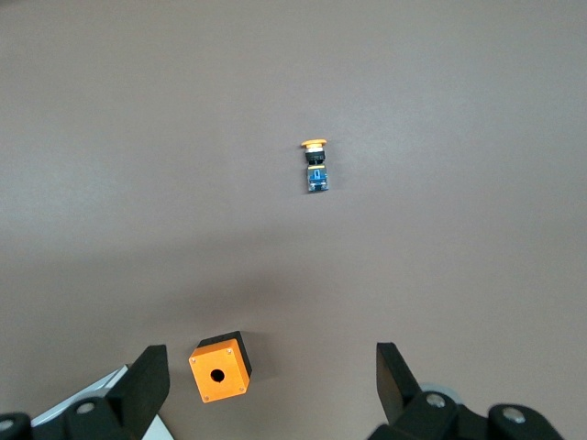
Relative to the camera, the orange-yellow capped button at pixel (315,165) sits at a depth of 54 cm.
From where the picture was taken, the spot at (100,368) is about 62 cm away.
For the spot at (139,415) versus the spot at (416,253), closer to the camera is the spot at (139,415).
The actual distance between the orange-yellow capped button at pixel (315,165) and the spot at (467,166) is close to 24 cm.
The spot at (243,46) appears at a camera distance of 55 cm.
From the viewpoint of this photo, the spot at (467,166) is 56 cm away.
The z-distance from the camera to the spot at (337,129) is 56 cm.
